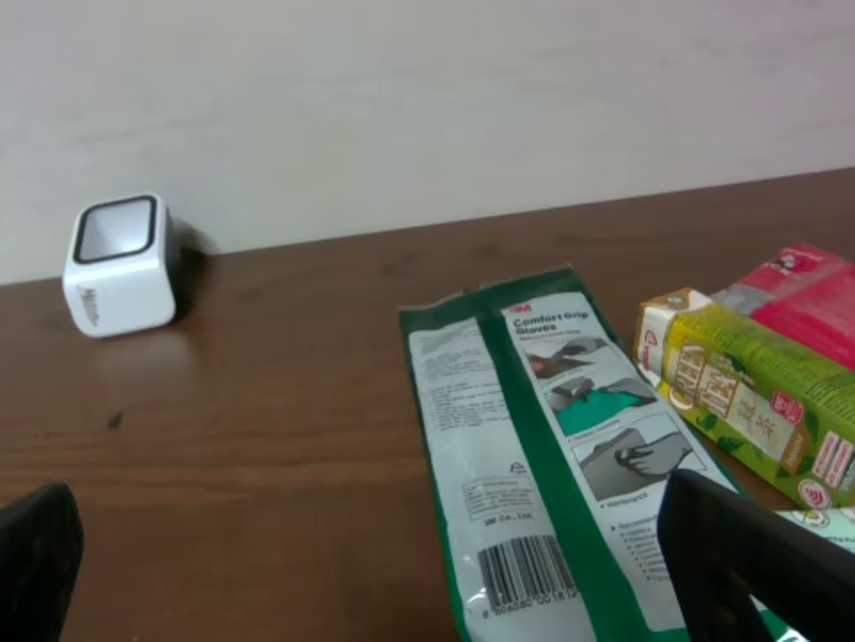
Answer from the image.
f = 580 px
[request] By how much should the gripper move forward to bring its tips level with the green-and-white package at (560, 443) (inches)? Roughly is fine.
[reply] 7 inches
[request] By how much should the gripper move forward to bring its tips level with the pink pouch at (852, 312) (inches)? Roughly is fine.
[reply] 9 inches
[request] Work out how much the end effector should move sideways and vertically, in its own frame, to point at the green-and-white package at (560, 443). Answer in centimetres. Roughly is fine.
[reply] Right 11 centimetres and down 12 centimetres
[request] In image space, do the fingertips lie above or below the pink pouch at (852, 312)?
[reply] Below
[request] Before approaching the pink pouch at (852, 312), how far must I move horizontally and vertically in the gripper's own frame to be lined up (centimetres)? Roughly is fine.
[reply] Right 28 centimetres and down 6 centimetres
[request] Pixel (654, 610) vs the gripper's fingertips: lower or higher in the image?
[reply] Lower
